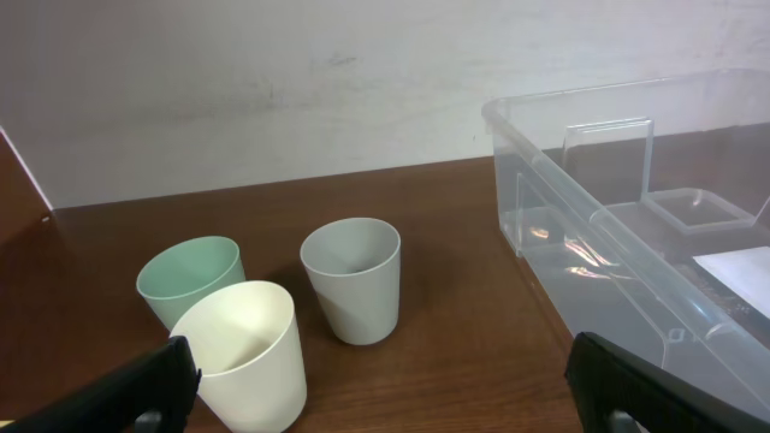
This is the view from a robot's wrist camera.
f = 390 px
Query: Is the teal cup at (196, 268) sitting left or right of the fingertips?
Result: Left.
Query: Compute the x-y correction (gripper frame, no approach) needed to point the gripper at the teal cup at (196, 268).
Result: Left by 6.4 in, then down by 4.6 in.
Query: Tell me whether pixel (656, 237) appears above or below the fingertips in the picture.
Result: Above.
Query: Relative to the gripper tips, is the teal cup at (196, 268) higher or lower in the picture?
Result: Higher.
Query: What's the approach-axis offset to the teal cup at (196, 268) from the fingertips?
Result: 8.3 in.
